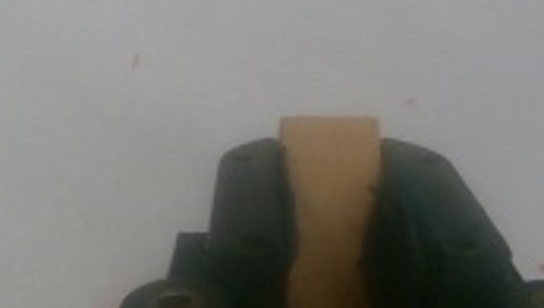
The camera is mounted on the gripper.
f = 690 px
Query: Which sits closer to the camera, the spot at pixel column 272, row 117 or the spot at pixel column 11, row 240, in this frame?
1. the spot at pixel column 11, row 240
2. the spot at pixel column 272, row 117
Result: 1
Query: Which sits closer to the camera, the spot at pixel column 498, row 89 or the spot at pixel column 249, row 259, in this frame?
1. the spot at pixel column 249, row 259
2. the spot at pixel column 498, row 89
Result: 1
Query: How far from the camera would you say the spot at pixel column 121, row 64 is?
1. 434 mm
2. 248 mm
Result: 2
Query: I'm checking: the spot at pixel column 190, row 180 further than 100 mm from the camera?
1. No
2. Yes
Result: 2
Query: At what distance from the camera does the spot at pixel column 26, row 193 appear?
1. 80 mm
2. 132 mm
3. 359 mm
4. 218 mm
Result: 4
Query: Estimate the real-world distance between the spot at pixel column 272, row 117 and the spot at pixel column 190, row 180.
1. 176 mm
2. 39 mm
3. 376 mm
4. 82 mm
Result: 2
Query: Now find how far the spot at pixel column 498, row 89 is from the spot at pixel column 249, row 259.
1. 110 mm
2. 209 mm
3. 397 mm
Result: 2
